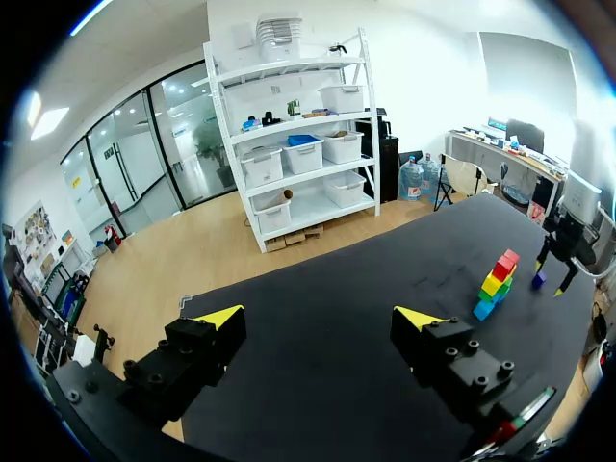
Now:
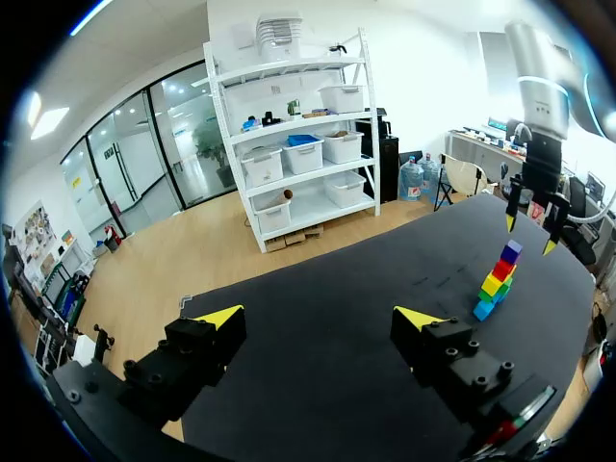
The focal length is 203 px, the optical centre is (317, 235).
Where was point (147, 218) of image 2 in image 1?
[147, 218]
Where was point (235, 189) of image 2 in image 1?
[235, 189]
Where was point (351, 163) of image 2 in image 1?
[351, 163]
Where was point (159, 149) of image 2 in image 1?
[159, 149]
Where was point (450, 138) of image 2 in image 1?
[450, 138]
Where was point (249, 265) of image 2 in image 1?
[249, 265]
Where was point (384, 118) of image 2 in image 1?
[384, 118]
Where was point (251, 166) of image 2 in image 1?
[251, 165]
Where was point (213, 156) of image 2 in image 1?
[213, 156]
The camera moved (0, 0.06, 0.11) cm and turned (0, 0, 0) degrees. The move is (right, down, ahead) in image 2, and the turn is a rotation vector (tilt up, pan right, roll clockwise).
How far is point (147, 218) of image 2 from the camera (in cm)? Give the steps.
Same point in image 1: (147, 218)
Lens distortion: too large to triangulate
Estimated depth ~ 251.4 cm
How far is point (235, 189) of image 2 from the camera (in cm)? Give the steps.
Same point in image 1: (235, 189)
Lens distortion: too large to triangulate
Estimated depth ~ 288.0 cm
